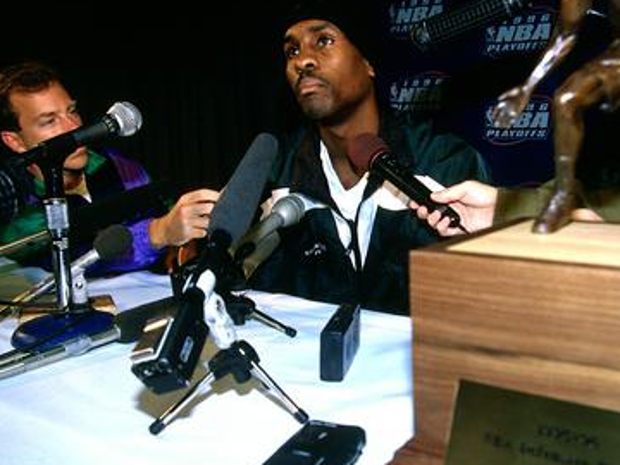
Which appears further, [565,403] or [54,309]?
[54,309]

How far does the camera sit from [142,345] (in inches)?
28.6

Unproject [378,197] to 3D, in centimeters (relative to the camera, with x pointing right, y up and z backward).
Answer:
(20, 10, -166)

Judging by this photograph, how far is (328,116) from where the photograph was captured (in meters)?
1.70

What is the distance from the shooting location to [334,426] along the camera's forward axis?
0.69m

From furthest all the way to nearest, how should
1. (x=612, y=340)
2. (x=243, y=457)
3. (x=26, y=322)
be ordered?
(x=26, y=322), (x=243, y=457), (x=612, y=340)

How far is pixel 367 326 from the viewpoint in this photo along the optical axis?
1.07 meters

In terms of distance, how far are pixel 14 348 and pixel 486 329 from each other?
0.91 m

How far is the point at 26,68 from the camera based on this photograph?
188 centimetres

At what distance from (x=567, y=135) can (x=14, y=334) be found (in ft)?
3.19

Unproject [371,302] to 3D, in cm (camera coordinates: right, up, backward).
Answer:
(18, -20, -167)

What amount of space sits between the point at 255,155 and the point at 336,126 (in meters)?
0.88

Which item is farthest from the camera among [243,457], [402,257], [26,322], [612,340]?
[402,257]

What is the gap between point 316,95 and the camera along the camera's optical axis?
1651 mm

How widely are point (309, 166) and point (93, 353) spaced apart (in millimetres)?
958

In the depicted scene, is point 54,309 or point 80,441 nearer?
point 80,441

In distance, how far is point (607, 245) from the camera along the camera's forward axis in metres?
0.56

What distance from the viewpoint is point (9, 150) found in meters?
2.18

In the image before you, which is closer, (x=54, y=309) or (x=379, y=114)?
(x=54, y=309)

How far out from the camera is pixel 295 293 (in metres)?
1.78

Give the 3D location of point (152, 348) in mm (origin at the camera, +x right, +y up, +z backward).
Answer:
(-174, -132, -687)

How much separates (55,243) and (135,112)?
0.27m

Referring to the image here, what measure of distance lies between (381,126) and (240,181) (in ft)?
3.30
